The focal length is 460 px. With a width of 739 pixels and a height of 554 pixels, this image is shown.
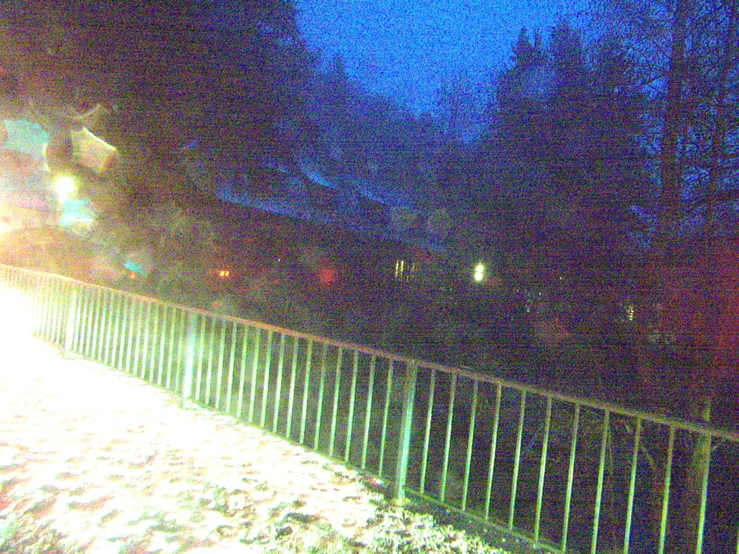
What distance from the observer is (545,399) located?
10033 mm

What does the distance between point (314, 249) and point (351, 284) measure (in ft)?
6.76

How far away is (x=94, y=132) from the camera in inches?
650

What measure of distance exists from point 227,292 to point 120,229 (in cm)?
353

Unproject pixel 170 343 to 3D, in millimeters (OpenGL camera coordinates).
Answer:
(-4801, -1556, -11183)

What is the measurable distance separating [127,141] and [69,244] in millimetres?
3467

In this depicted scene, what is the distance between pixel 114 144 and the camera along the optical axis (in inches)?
531

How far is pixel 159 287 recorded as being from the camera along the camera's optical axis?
1366 cm

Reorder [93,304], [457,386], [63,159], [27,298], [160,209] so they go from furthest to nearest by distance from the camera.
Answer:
[457,386] → [63,159] → [160,209] → [27,298] → [93,304]

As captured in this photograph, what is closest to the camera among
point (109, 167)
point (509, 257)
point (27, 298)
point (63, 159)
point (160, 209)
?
point (27, 298)

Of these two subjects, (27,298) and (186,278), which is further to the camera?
(186,278)

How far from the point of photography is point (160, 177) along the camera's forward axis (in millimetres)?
9606

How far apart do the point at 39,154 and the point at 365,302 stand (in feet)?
34.4

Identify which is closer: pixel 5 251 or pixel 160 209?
pixel 160 209

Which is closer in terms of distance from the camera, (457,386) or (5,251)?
(5,251)

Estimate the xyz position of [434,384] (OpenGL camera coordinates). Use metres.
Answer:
(3.36, -5.30, -23.13)

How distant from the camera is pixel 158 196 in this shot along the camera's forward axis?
31.5 ft

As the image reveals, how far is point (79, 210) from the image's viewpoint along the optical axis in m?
13.3

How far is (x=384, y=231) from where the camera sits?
53.4 feet

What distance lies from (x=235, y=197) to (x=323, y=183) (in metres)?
8.20

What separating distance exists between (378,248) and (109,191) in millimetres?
8850

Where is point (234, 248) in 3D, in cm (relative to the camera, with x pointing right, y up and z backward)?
(-446, 91, -1528)

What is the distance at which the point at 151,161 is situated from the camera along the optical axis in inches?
450
